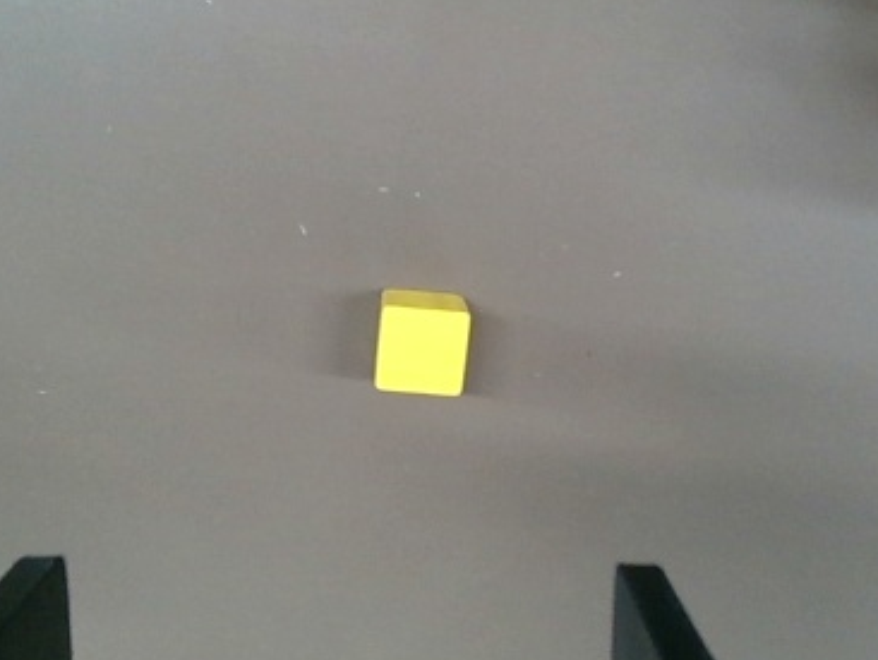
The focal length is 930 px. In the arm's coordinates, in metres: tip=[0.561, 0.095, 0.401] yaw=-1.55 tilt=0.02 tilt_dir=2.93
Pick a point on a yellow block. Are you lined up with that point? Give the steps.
Yellow block: pixel (423, 327)
Where the gripper would land: (389, 258)
Offset right in the image: about 0.018 m
Offset up in the image: about -0.032 m
Image right, in the arm's axes = (cos(yaw), sin(yaw)) = (cos(-1.55), sin(-1.55)) = (0.021, -1.000)
Image up, in the arm's axes = (-sin(yaw), cos(yaw)) = (1.000, 0.021)
Move = offset right * image right + offset up * image up = 0.018 * (0.021, -1.000) + (-0.032) * (1.000, 0.021) = (-0.032, -0.019) m
New position = tip + move = (0.561, 0.095) + (-0.032, -0.019) = (0.529, 0.076) m
Distance to move = sqrt((-0.032)^2 + (-0.019)^2) = 0.037 m
Lined up (within 0.02 m)? 0.037 >= 0.02, so no
